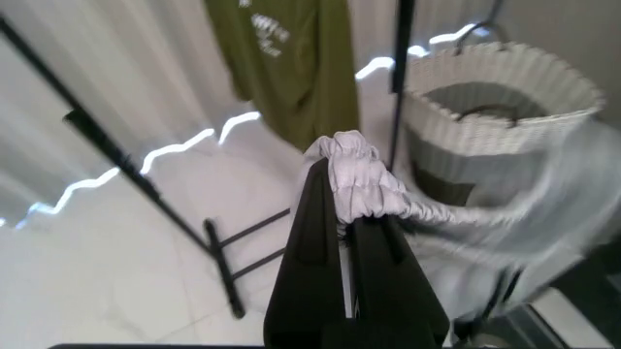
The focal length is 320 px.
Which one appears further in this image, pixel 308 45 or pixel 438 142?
pixel 438 142

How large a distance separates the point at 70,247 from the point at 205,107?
80.8cm

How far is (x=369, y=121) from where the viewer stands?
1.46 meters

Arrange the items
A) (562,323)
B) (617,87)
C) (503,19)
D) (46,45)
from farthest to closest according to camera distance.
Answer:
(503,19) → (617,87) → (46,45) → (562,323)

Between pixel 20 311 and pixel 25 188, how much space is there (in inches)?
18.97

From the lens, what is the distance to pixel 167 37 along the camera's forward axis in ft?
3.78

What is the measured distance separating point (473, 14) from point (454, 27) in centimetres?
11.2

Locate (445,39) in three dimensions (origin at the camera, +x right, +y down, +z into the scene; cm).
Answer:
(75.4, -75.7, 172.2)

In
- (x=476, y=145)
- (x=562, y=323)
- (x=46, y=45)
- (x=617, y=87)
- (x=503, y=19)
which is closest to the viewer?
(x=562, y=323)

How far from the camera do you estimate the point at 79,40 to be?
105.0 cm

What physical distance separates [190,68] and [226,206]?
23.04 inches

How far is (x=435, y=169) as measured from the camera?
1023mm

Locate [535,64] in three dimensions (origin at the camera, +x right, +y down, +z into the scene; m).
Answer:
(0.675, -0.334, 0.929)

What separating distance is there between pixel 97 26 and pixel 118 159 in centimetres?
67.8

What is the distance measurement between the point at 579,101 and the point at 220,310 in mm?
1248

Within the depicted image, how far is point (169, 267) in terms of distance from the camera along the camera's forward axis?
3.849 feet

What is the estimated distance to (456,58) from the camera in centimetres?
99.5

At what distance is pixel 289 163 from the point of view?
1.38 metres

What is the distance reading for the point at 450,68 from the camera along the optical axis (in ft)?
3.35

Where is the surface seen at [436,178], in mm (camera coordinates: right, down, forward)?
(429, 9, 1061)

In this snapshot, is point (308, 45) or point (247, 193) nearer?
point (308, 45)

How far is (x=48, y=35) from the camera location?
3.299 ft
